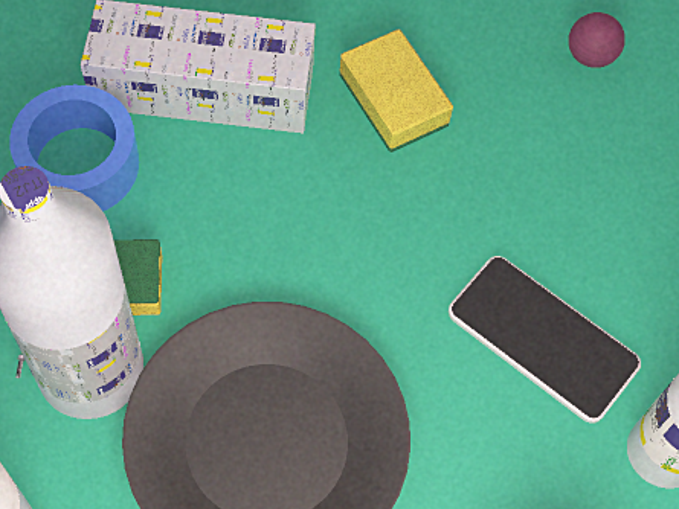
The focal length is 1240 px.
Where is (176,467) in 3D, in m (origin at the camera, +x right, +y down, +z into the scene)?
(-0.129, 0.167, 0.979)

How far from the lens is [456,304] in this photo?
1051 mm

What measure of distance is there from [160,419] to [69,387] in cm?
9.0

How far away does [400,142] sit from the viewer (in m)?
1.111

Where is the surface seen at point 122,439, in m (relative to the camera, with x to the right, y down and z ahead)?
(-0.169, 0.145, 0.971)

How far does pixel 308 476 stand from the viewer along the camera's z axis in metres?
0.985

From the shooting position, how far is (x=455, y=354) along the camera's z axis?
104.0cm

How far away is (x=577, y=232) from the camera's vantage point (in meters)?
1.095

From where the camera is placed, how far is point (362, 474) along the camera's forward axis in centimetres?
98.2

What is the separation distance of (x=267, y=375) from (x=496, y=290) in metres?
0.207

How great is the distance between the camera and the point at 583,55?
1140 millimetres

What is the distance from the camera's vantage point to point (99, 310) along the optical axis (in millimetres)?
836

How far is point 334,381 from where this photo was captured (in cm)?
101.7

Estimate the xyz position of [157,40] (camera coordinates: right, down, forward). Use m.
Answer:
(-0.159, -0.187, 1.074)
